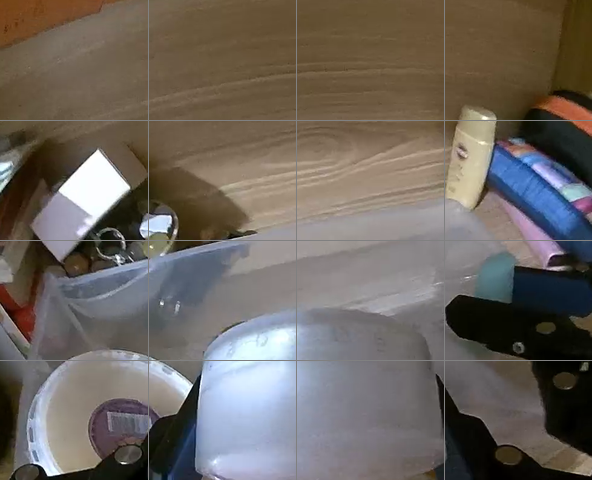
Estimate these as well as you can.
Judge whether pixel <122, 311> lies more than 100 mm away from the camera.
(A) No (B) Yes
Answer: B
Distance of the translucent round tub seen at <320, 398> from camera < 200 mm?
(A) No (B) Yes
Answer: B
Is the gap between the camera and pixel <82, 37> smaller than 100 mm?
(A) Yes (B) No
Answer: B
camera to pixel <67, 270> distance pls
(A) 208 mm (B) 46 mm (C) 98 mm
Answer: A
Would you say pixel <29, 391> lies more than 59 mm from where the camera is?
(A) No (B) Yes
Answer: B
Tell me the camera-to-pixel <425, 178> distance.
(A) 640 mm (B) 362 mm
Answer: B
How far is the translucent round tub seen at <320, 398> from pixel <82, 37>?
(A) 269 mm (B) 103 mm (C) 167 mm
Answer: A
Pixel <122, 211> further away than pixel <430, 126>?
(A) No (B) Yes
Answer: A
